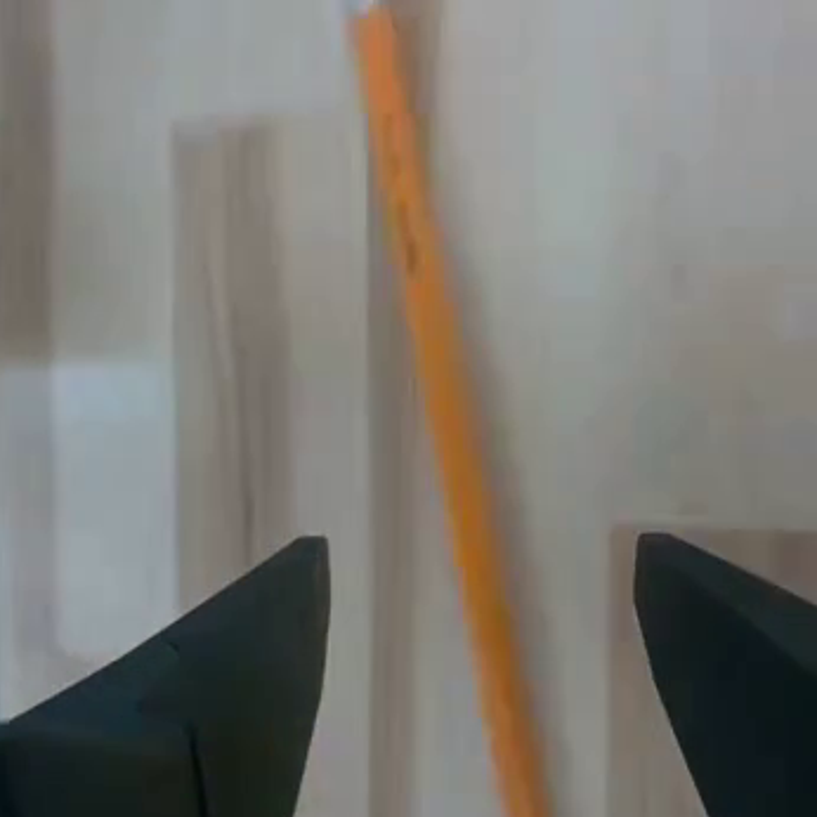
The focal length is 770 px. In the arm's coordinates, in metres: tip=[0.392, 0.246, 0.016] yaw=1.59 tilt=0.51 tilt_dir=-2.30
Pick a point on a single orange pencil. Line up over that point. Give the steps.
Single orange pencil: pixel (442, 426)
Going straight down, the gripper lands at: (521, 535)
Offset right in the image ≈ -0.013 m
Offset up in the image ≈ 0.018 m
Image right, in the arm's axes = (cos(yaw), sin(yaw)) = (cos(1.59), sin(1.59)) = (-0.019, 1.000)
Image up, in the arm's axes = (-sin(yaw), cos(yaw)) = (-1.000, -0.019)
Move = offset right · image right + offset up · image up = -0.013 · (-0.019, 1.000) + 0.018 · (-1.000, -0.019) = (-0.018, -0.013) m
New position = tip + move = (0.392, 0.246) + (-0.018, -0.013) = (0.374, 0.233) m
Distance to move = √((-0.018)² + (-0.013)²) = 0.022 m
Lined up to begin with (within 0.02 m)? 0.022 ≥ 0.02, so no
